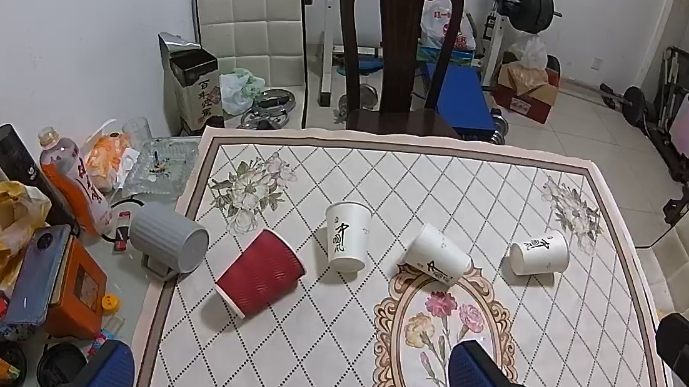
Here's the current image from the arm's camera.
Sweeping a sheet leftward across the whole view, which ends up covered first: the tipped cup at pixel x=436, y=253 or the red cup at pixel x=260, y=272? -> the tipped cup
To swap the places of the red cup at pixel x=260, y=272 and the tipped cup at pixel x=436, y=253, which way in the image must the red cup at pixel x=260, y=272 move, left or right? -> right
